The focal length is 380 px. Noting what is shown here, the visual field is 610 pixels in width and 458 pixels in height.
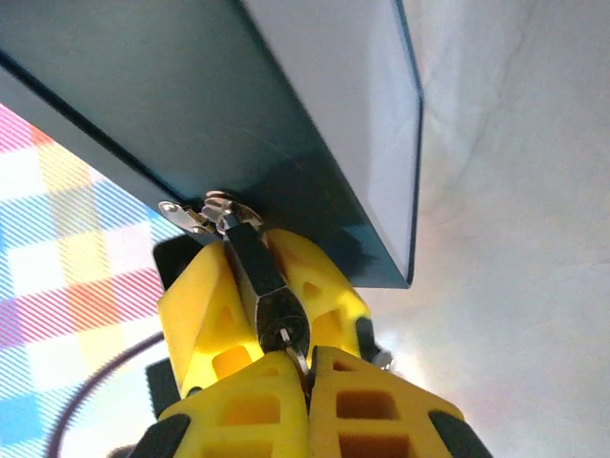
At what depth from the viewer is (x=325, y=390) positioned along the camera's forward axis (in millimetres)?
69

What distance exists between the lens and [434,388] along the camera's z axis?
0.313 metres

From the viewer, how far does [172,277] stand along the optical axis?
7.32 inches

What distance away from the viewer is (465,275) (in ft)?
0.705

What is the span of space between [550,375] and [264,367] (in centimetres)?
14.0

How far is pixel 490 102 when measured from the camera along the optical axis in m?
0.159

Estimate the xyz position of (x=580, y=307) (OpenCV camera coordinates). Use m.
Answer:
(0.099, 0.027, 0.131)

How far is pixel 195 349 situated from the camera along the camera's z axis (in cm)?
9.7

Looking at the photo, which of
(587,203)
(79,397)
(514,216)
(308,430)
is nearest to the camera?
(308,430)

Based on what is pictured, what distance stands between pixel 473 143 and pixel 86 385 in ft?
2.474

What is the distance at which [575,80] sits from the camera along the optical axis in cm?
11.5

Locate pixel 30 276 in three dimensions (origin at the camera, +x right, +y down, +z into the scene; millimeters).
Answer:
(-484, 83, 666)

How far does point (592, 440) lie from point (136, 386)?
70.9cm

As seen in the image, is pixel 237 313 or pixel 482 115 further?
pixel 482 115

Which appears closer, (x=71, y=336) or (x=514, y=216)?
(x=514, y=216)

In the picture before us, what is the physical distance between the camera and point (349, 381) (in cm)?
7.3

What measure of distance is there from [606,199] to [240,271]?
0.111m

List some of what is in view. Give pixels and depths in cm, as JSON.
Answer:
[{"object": "padlock", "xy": [259, 272], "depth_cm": 9.2}, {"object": "key", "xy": [297, 361], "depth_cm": 8.2}]
